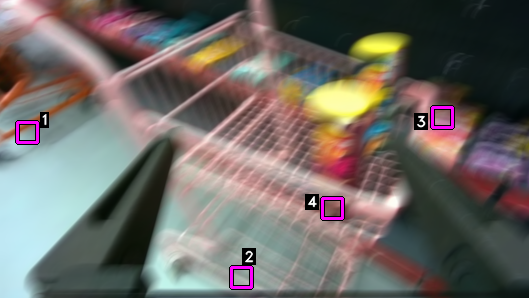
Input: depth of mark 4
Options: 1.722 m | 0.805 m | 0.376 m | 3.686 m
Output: 0.376 m
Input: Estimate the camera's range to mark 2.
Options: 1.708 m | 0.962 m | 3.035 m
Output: 0.962 m
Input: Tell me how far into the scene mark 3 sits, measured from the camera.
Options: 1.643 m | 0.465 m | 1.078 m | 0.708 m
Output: 0.708 m
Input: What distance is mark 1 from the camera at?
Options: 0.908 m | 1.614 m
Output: 1.614 m
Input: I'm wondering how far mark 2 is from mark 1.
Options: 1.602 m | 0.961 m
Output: 1.602 m
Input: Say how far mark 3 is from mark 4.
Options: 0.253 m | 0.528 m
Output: 0.528 m
